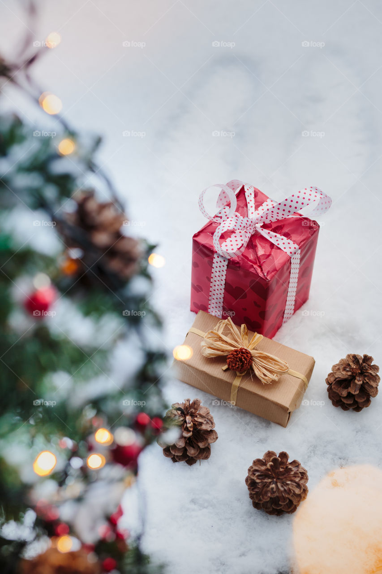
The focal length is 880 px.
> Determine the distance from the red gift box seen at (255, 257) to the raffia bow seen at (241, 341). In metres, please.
roughly 0.073 meters
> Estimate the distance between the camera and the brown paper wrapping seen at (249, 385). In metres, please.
roughly 0.737 meters
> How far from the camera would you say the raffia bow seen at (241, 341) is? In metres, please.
roughly 0.755 meters
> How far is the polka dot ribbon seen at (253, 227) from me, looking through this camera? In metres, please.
roughly 0.770 meters
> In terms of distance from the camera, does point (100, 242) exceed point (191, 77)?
no
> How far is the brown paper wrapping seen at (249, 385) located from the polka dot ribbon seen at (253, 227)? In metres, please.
roughly 0.140 meters
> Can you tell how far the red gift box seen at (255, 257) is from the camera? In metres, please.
roughly 0.758 meters
